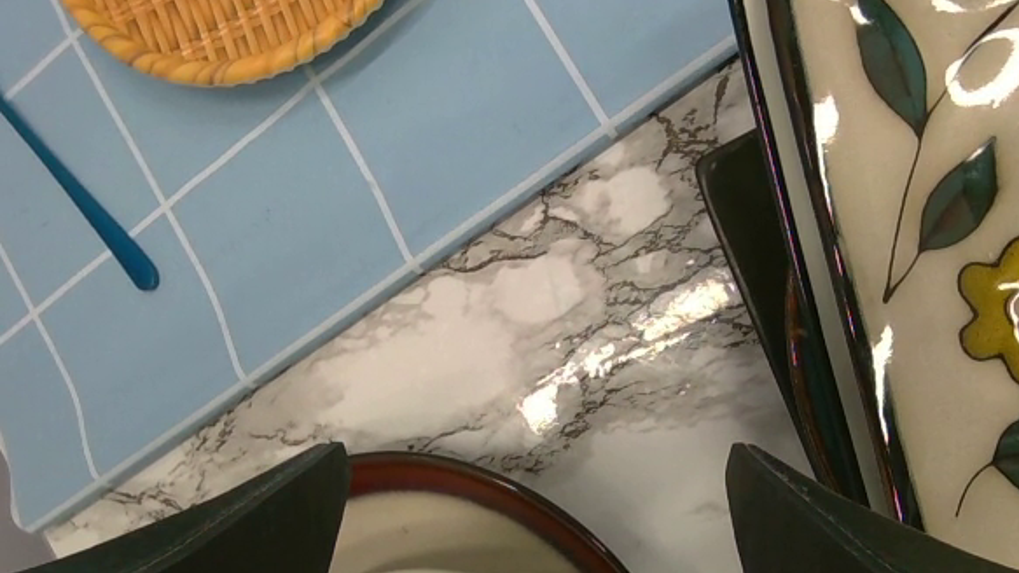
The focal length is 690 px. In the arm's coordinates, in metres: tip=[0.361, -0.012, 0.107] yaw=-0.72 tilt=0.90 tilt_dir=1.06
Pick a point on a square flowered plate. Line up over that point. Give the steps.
Square flowered plate: pixel (934, 86)
Spot straight below the gripper: (613, 429)
Error right in the picture ≈ 0.087 m
Error up in the picture ≈ 0.086 m
Picture right, in the arm's axes = (cos(yaw), sin(yaw)) = (cos(-0.72), sin(-0.72)) = (0.752, -0.659)
Picture up, in the arm's axes = (-sin(yaw), cos(yaw)) = (0.659, 0.752)
Move = error right × picture right + error up × picture up = 0.087 × (0.752, -0.659) + 0.086 × (0.659, 0.752) = (0.122, 0.007) m
Target = tip + move = (0.361, -0.012) + (0.122, 0.007) = (0.483, -0.005) m
Length of the move = √(0.122² + 0.007²) = 0.122 m
Lined up to begin with (within 0.02 m)? 0.122 ≥ 0.02, so no
